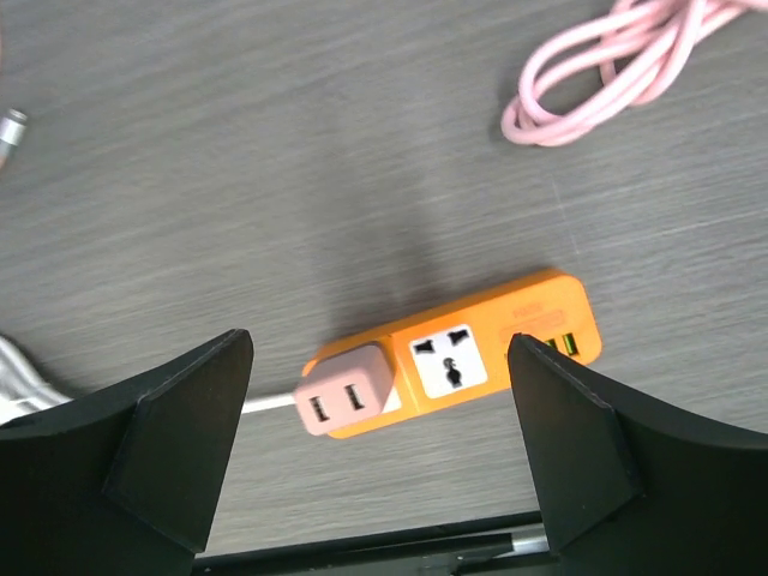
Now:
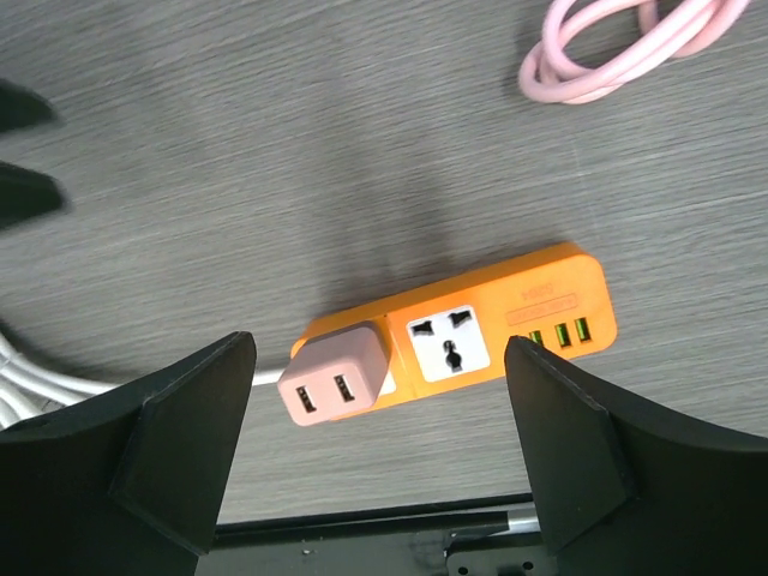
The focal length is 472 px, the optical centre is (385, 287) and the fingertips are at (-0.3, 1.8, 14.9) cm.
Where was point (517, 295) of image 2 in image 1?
[509, 314]
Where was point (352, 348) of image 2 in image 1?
[361, 363]
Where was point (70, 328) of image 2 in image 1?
[95, 358]
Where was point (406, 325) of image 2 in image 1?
[409, 345]
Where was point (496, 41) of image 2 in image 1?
[480, 95]
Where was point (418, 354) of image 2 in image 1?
[420, 372]
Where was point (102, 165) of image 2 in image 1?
[132, 207]
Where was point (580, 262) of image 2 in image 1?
[564, 282]
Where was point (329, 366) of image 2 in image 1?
[340, 377]
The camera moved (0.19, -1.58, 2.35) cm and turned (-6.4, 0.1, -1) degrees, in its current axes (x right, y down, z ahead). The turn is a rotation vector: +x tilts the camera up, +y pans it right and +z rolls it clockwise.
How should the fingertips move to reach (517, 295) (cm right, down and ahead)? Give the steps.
Same point in image 1: (509, 314)
Lens distortion: small
Corrected for the turn = (509, 314) rotated by (6.4, -0.1, 1) degrees = (508, 263)
Parallax in y = 263 - 295 = -32 px
Pixels from centre = 263 - 287 = -24 px
Depth = (focal length * move down - pixels from centre * move ahead) / parallax = (472 * (-1.58) - (-24) * 2.35) / (-32) = (-745.76 - (-56.4)) / (-32) = -689.36 / (-32) = 21.5 cm
Right of the camera = (x - centre x) * depth / focal length = (517 - 385) * 21.5 / 472 = 6.0 cm
Down from the camera = (y - centre y) * depth / focal length = (295 - 287) * 21.5 / 472 = 0.4 cm
From the fingertips = (right, down, depth) - fingertips = (6.0, 0.4, 21.5) - (-0.3, 1.8, 14.9) = (6.3, -1.4, 6.6) cm
Would closing now pinch that exact spot? no
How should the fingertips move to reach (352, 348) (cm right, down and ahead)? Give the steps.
Same point in image 1: (361, 363)
Lens distortion: small
Corrected for the turn = (361, 363) rotated by (6.4, -0.1, 1) degrees = (360, 309)
Parallax in y = 309 - 348 = -39 px
Pixels from centre = 309 - 287 = 22 px
Depth = (focal length * move down - pixels from centre * move ahead) / parallax = (472 * (-1.58) - 22 * 2.35) / (-39) = (-745.76 - 51.7) / (-39) = -797.46 / (-39) = 20.4 cm
Right of the camera = (x - centre x) * depth / focal length = (352 - 385) * 20.4 / 472 = -1.4 cm
Down from the camera = (y - centre y) * depth / focal length = (348 - 287) * 20.4 / 472 = 2.6 cm
From the fingertips = (right, down, depth) - fingertips = (-1.4, 2.6, 20.4) - (-0.3, 1.8, 14.9) = (-1.1, 0.8, 5.5) cm
Would closing now pinch that exact spot? no
